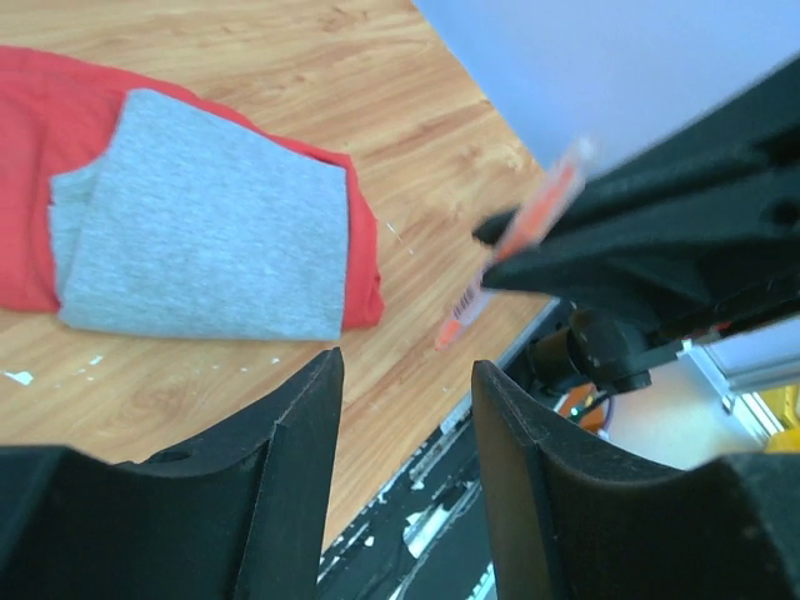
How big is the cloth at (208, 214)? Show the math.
True size ~ 21.9 cm
Edges: (50, 209), (346, 220)
Apparent size = sqrt((346 - 50)**2 + (220 - 209)**2) = 296 px
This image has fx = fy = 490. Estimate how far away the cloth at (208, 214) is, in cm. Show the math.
Distance from the camera = focal length * true size / apparent size = 490 * 21.9 / 296 = 36.3 cm
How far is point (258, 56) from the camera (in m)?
0.51
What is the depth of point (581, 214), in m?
0.14
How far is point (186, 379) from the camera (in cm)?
36.0
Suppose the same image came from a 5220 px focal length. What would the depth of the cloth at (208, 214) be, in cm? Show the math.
Distance from the camera = focal length * true size / apparent size = 5220 * 21.9 / 296 = 386.2 cm
